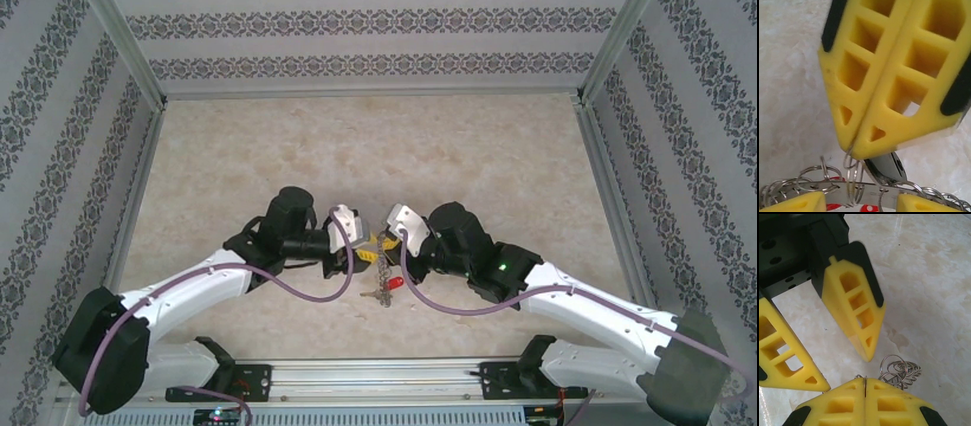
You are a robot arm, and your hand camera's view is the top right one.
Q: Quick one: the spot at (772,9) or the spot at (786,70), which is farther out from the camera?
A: The spot at (772,9) is deeper.
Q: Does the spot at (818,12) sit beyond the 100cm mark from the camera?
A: no
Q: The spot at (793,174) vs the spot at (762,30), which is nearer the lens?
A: The nearer one is the spot at (793,174).
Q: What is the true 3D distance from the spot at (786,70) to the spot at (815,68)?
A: Roughly 4.5cm.
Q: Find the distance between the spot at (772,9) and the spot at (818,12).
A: approx 10.0cm
